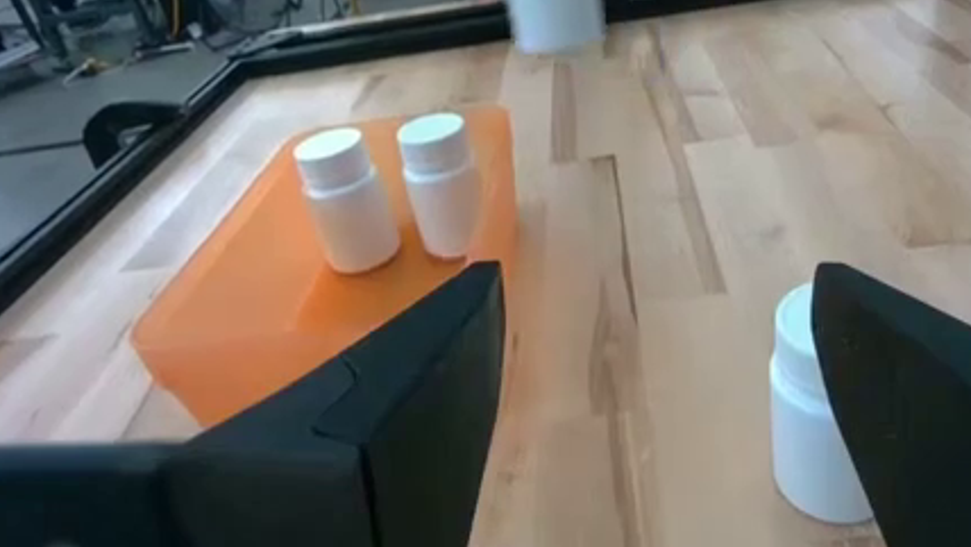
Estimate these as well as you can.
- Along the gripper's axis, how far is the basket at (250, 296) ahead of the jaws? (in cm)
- 19.9 cm
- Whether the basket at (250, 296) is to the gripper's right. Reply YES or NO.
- NO
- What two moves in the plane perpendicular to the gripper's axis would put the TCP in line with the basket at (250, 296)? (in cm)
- left 16.9 cm / down 11.5 cm
